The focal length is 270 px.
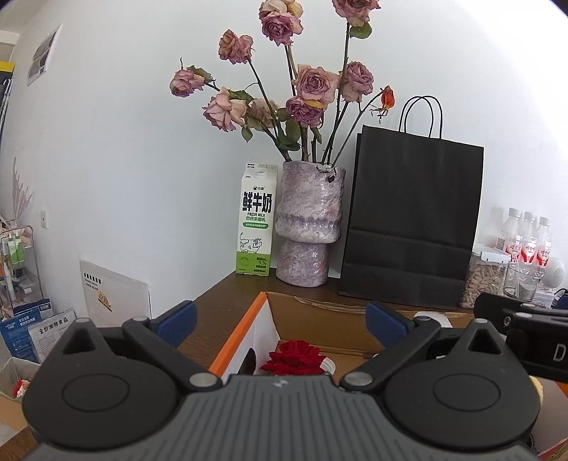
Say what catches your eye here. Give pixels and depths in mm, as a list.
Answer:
- cardboard box [269, 312]: 304 mm

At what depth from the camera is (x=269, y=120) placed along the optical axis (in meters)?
0.501

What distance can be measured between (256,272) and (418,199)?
1.182 ft

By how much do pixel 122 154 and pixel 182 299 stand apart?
0.508m

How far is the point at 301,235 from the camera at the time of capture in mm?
492

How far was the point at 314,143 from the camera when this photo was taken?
1.483ft

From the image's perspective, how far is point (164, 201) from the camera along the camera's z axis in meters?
0.707

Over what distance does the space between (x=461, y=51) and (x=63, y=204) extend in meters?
1.519

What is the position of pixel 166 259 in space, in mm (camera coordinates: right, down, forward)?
(-346, 65, 740)

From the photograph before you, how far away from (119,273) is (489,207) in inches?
45.06

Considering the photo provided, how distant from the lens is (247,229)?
544 millimetres

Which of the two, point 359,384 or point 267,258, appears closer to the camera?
point 359,384

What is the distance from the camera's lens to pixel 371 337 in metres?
0.299

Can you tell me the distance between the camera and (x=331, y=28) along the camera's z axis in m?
0.504

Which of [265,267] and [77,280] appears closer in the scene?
[265,267]

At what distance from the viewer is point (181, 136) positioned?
659 millimetres

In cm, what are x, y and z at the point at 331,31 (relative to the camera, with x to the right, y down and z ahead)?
(12.3, -51.5, 50.6)

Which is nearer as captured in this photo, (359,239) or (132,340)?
(132,340)
